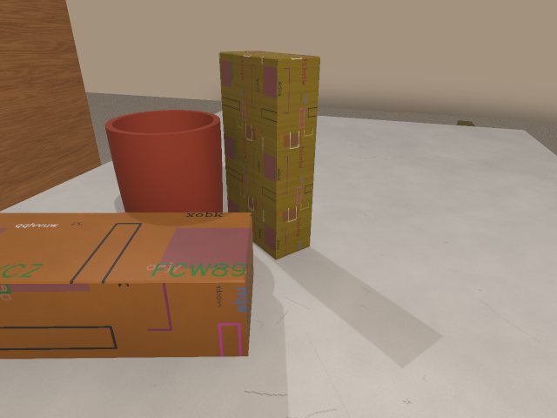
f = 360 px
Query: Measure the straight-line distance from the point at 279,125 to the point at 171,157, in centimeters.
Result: 6.7
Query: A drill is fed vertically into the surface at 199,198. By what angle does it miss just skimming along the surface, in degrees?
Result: 3
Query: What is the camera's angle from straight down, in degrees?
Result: 64
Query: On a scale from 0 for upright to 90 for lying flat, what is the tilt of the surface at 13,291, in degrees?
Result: 0
